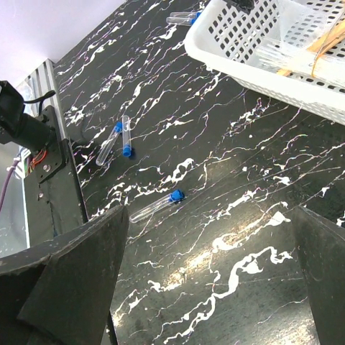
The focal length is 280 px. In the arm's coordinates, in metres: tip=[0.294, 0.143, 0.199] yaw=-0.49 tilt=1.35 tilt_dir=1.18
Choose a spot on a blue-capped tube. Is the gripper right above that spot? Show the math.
Blue-capped tube: pixel (157, 206)
Where the gripper would land: (280, 263)
Offset right in the picture ~ -0.162 m
Offset up in the picture ~ 0.088 m
Picture right, in the arm's axes = (cos(yaw), sin(yaw)) = (cos(-0.49), sin(-0.49)) = (0.882, -0.471)
Picture up, in the arm's axes = (-sin(yaw), cos(yaw)) = (0.471, 0.882)
Move = offset right * picture right + offset up * picture up = -0.162 * (0.882, -0.471) + 0.088 * (0.471, 0.882) = (-0.101, 0.154) m
Goal = tip + move = (0.294, 0.143) + (-0.101, 0.154) = (0.193, 0.297) m
Distance to move = sqrt((-0.101)**2 + 0.154**2) = 0.184 m
Lined up (within 0.02 m)? 0.184 >= 0.02, so no
